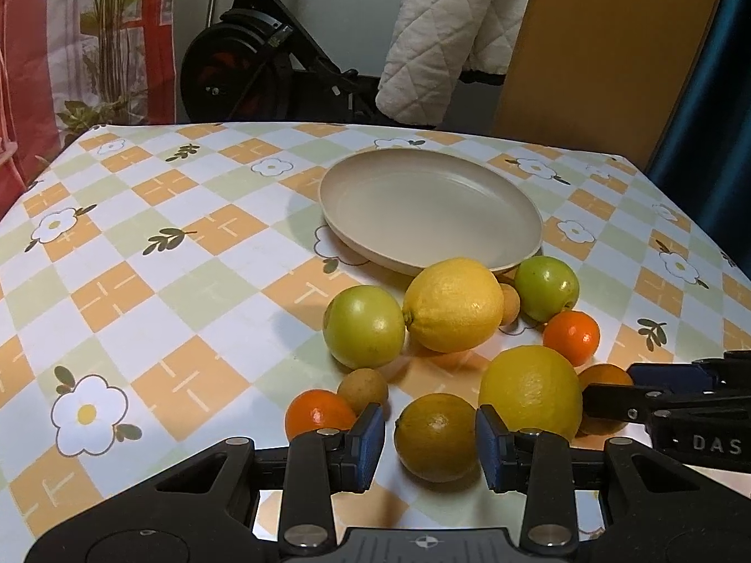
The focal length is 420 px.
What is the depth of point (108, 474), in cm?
16.0
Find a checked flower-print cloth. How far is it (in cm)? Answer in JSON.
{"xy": [159, 285], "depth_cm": 25.6}
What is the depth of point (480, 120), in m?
1.218
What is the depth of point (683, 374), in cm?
20.7
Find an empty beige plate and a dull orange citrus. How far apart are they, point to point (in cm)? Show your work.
Empty beige plate: at (427, 206), depth ≈ 37.7 cm
Dull orange citrus: at (435, 436), depth ≈ 18.4 cm
Gap across the image ≈ 15.7 cm
Depth gap = 37.7 - 18.4 = 19.3 cm
Total distance = sqrt(gap across the image^2 + depth gap^2) = sqrt(15.7^2 + 19.3^2) = 24.9 cm
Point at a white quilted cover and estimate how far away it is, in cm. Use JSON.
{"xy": [453, 24], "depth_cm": 69.6}
